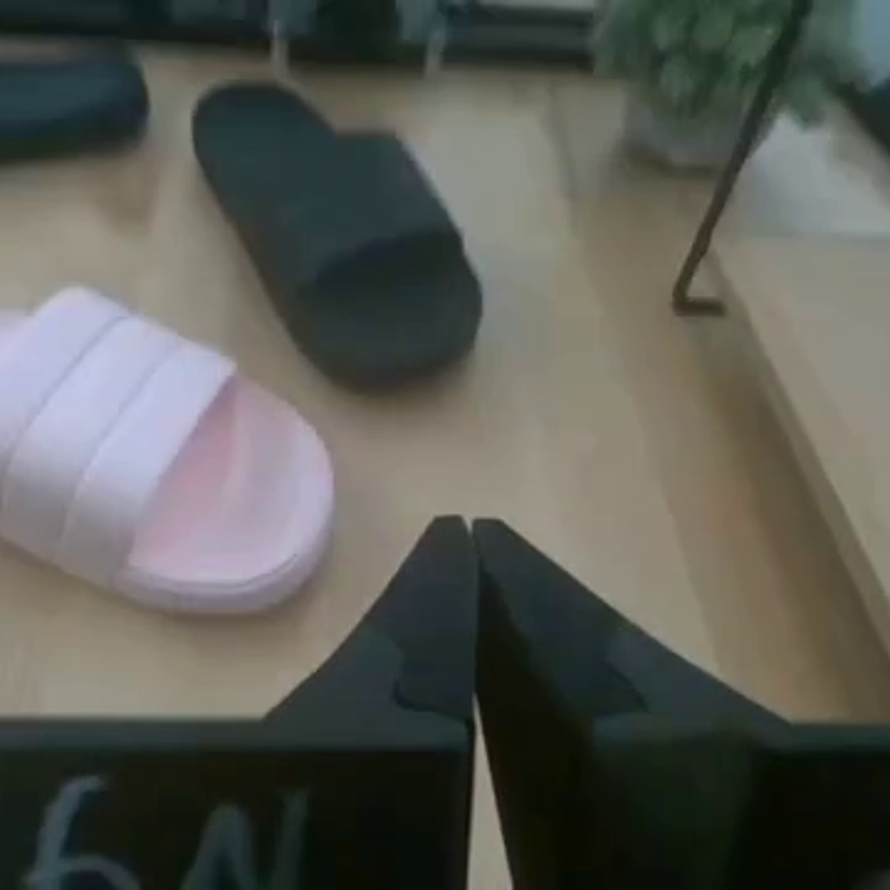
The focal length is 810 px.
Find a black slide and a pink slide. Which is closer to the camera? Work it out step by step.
Black slide: pixel (327, 196), depth ~ 35.7 cm
Pink slide: pixel (58, 419), depth ~ 26.2 cm
Compare the depths: 26.2 < 35.7
Answer: pink slide
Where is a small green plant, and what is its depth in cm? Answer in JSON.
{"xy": [688, 48], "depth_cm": 41.9}
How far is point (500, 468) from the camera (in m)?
0.339
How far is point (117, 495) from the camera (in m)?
0.256
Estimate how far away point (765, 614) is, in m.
0.307
